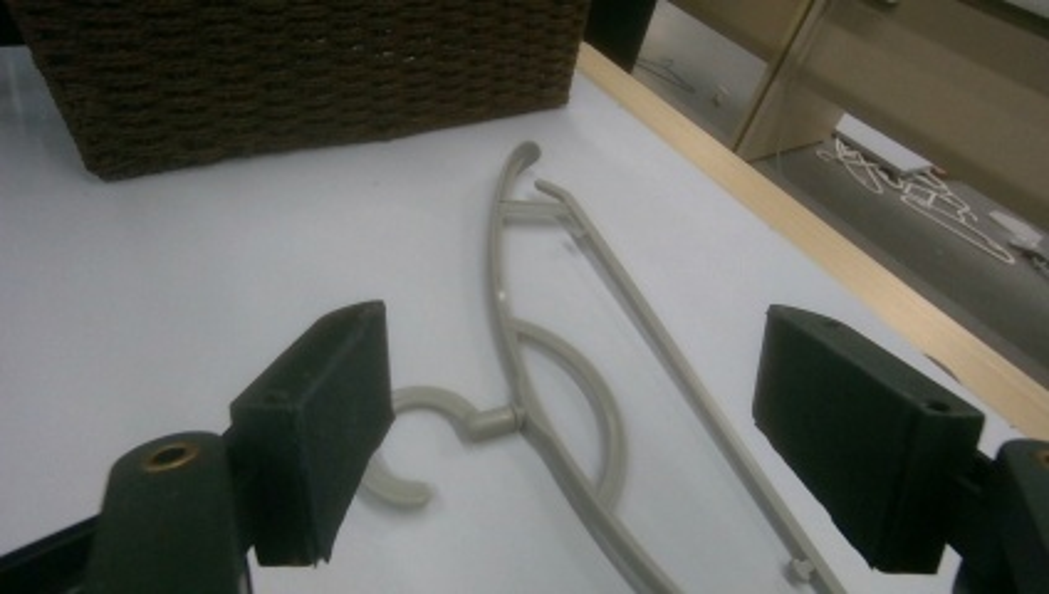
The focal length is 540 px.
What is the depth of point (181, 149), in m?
0.35
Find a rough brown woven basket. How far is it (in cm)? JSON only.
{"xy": [194, 80], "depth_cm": 32.7}
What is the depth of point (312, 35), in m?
0.34
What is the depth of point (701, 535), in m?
0.25
